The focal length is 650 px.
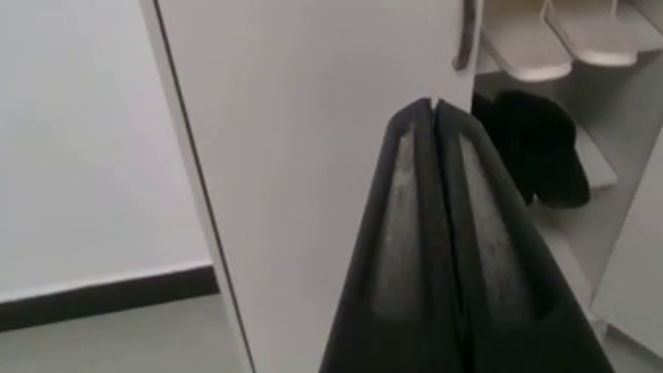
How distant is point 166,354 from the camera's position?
101.3 cm

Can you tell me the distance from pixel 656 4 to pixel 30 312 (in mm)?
961

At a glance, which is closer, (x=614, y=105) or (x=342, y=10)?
(x=342, y=10)

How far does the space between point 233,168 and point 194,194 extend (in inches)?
1.57

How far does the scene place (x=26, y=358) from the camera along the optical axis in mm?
1019

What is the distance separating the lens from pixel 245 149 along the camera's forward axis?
0.52 metres

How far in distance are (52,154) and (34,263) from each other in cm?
21.6

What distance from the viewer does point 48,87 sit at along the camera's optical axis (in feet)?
2.50

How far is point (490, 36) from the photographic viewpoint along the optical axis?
61.3cm

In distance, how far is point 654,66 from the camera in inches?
25.49

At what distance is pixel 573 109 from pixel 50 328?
2.802 feet

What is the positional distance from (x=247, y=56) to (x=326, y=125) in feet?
0.31

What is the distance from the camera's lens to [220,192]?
0.55 meters

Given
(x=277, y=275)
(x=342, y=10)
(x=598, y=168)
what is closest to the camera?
(x=342, y=10)

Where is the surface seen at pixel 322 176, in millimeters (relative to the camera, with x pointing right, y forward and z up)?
(-7, 565, 9)

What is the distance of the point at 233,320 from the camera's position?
26.93 inches

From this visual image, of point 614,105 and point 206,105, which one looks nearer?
point 206,105

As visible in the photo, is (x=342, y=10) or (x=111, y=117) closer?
(x=342, y=10)

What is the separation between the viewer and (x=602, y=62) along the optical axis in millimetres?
579

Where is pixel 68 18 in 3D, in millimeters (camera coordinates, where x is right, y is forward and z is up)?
(-282, 706, 182)

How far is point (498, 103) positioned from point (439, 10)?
1.333 feet

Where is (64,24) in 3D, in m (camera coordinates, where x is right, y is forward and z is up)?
(-0.288, 0.710, 0.176)

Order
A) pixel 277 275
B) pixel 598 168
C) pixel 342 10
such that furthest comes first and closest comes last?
pixel 598 168 → pixel 277 275 → pixel 342 10
